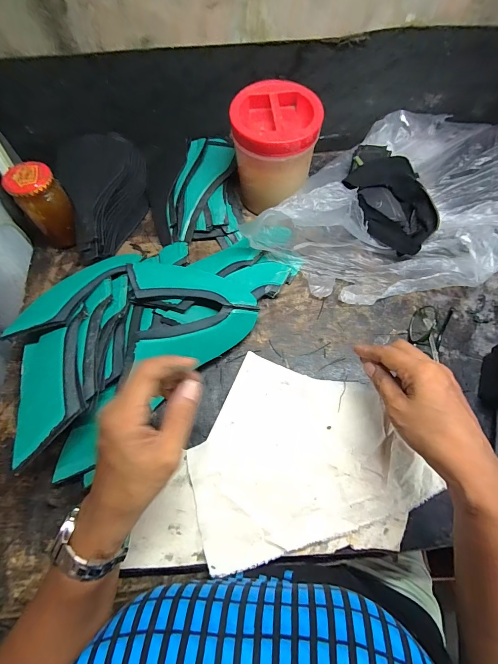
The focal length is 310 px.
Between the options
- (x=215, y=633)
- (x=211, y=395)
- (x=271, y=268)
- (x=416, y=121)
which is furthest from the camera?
(x=416, y=121)

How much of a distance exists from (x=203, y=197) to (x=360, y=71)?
0.330 m

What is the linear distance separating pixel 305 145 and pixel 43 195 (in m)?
0.356

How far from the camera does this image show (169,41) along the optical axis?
1.449 feet

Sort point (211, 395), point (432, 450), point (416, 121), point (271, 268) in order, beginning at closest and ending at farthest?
point (432, 450) < point (211, 395) < point (271, 268) < point (416, 121)

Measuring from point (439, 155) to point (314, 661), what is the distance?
66.8 cm

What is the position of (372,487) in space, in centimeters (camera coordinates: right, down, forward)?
(12.9, 16.2, 32.0)

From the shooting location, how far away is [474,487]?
8.63 inches

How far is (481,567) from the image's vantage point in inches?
9.01

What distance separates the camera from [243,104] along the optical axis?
42.6 centimetres

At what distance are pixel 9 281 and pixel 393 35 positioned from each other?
67.9 centimetres

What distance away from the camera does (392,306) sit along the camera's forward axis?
440 millimetres

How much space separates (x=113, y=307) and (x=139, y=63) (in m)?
0.391

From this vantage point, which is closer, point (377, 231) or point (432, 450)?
point (432, 450)

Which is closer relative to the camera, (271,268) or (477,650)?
(477,650)

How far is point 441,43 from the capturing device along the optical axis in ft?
1.536

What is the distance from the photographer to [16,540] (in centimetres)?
32.2

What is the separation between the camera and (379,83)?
51.7 centimetres

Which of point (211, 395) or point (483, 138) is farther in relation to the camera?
point (483, 138)

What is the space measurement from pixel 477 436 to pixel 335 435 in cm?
14.2

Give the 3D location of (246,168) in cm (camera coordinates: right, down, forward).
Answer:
(-0.4, -24.3, 45.7)

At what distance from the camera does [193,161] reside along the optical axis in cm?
51.2

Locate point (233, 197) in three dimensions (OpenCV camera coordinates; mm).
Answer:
(-26, -228, 519)
